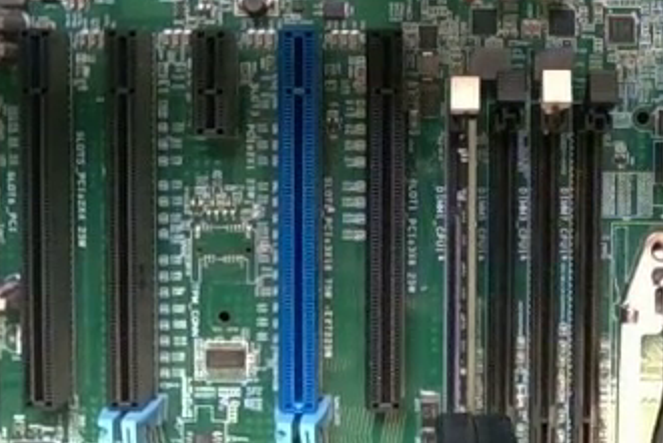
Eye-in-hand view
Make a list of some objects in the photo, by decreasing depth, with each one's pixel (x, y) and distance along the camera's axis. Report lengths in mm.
black RAM slot: [131, 171], 188 mm
black PCIe slot: [45, 175], 186 mm
black PCIe slot: [385, 57], 184 mm

